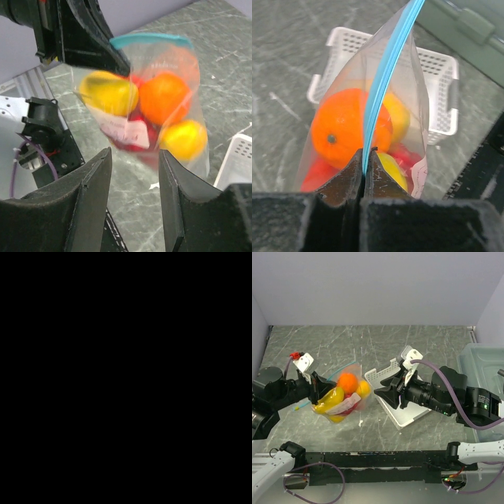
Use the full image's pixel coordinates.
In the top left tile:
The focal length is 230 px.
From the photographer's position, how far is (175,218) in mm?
70

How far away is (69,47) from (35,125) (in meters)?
0.27

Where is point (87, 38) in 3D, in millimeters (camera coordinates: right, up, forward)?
(-42, 96, 255)

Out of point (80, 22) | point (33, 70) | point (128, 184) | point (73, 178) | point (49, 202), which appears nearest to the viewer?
point (49, 202)

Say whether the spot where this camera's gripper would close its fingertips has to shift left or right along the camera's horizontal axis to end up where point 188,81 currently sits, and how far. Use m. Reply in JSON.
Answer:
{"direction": "right", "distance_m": 0.075}

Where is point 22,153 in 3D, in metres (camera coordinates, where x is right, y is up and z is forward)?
(-0.267, -0.071, 0.611)

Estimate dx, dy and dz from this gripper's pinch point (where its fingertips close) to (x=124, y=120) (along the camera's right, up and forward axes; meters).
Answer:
(-0.008, 0.025, 0.155)

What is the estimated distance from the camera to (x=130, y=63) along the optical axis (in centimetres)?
28.5

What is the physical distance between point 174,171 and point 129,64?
0.21m

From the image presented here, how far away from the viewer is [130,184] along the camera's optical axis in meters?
0.54

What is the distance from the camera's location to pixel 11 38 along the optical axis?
0.67 metres

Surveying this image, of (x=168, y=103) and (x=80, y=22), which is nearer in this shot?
(x=80, y=22)

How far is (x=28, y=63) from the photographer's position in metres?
0.76

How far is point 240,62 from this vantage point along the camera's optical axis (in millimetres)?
665

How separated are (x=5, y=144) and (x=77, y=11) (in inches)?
20.86

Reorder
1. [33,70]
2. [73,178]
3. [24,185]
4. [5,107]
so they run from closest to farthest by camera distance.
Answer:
[73,178] < [5,107] < [24,185] < [33,70]

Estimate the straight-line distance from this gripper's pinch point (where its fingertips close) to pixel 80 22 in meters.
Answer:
0.16

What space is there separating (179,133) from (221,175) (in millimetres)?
245

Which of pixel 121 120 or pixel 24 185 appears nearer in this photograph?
pixel 121 120

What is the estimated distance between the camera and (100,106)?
1.055ft

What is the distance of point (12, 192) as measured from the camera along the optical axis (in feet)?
1.88

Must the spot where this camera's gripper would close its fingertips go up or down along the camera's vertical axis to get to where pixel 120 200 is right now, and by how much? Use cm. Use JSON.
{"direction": "down", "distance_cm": 15.4}

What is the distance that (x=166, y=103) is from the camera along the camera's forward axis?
28.8cm

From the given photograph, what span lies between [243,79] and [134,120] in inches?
19.24

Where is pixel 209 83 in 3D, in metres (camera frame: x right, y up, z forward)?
(0.242, 0.123, 0.644)

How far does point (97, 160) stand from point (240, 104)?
1.908ft

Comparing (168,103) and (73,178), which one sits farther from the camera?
(168,103)
